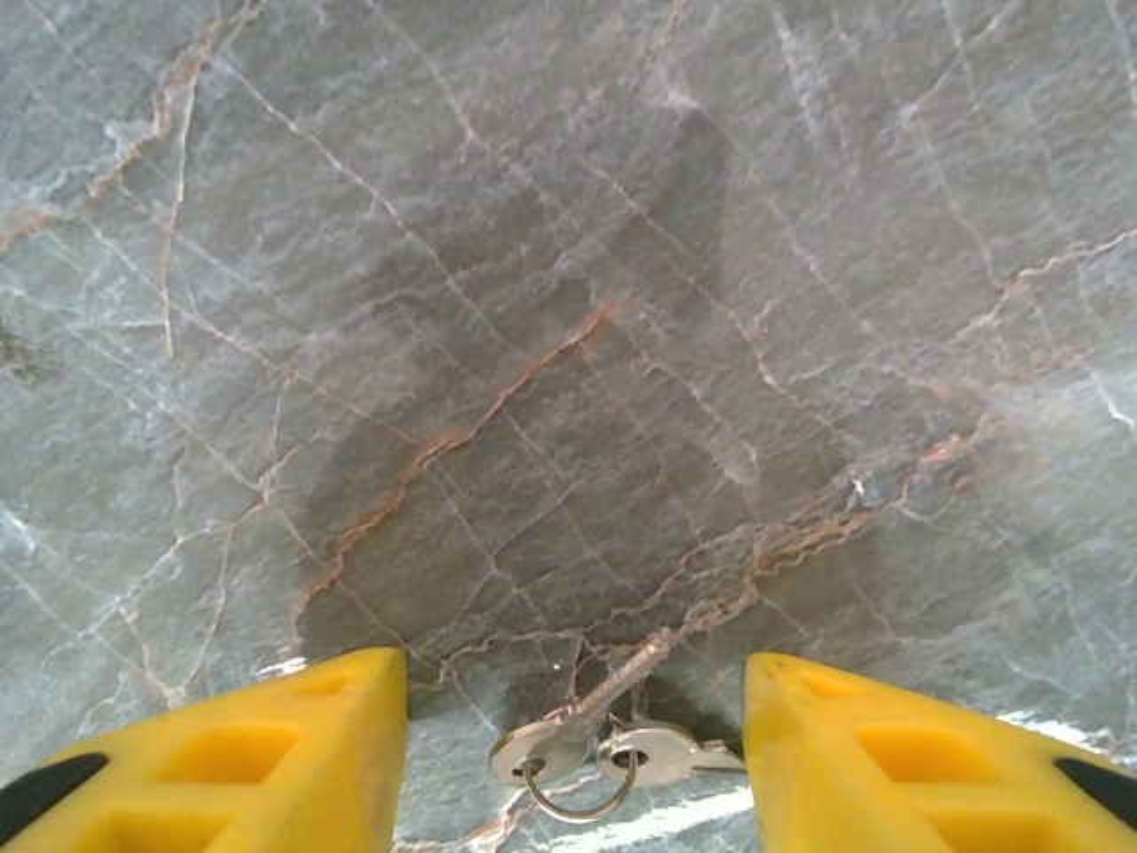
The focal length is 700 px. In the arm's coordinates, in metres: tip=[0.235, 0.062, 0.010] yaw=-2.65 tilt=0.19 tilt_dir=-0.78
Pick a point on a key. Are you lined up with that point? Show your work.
Key: at (576, 709)
Going straight down, the gripper lands at: (578, 682)
Gap right in the picture ≈ 0.000 m
Gap up in the picture ≈ -0.004 m
Picture right, in the arm's axes = (cos(yaw), sin(yaw)) = (cos(-2.65), sin(-2.65)) = (-0.882, -0.472)
Picture up, in the arm's axes = (-sin(yaw), cos(yaw)) = (0.472, -0.882)
Move = gap right · picture right + gap up · picture up = 0.000 · (-0.882, -0.472) + (-0.004) · (0.472, -0.882) = (-0.002, 0.004) m
Goal = tip + move = (0.235, 0.062) + (-0.002, 0.004) = (0.233, 0.066) m
Length of the move = √((-0.002)² + 0.004²) = 0.004 m
Lined up (within 0.02 m)? 0.004 < 0.02, so yes
